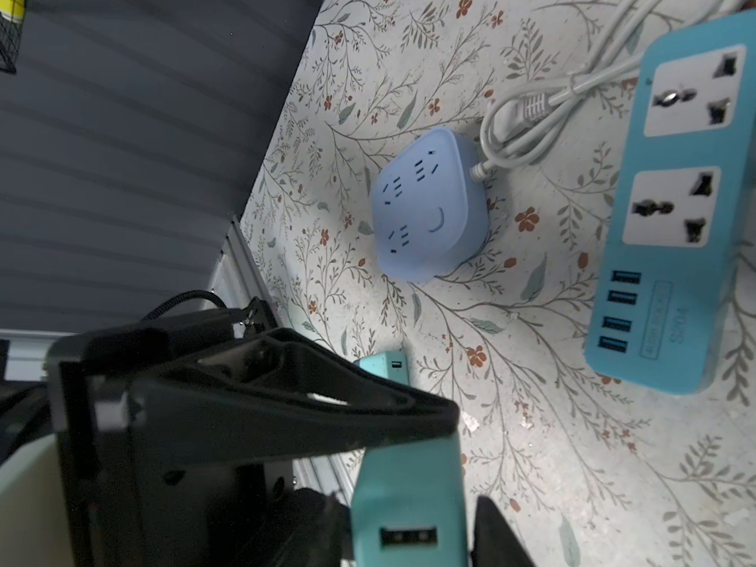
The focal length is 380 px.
If y coordinates were measured upward from the bottom edge of the photo, which of the teal plug @ (413,556) or the pale blue rounded socket block @ (430,207) would have the larger y?
1. the teal plug
2. the pale blue rounded socket block
2
A cursor meant for the teal power strip @ (686,196) was placed on the pale blue rounded socket block @ (430,207) by mistake. Which direction, as seen in this photo, corrects it: right or left?
1. left
2. right
2
Which direction should the pale blue rounded socket block @ (430,207) be pushed, toward the camera or away from the camera, so it ends up the same distance from the lens as the teal plug @ (413,556)?
1. away from the camera
2. toward the camera
2
Sliding the teal power strip @ (686,196) away from the teal plug @ (413,556)? Push it right or left, as the camera sees it?
1. right
2. left
1
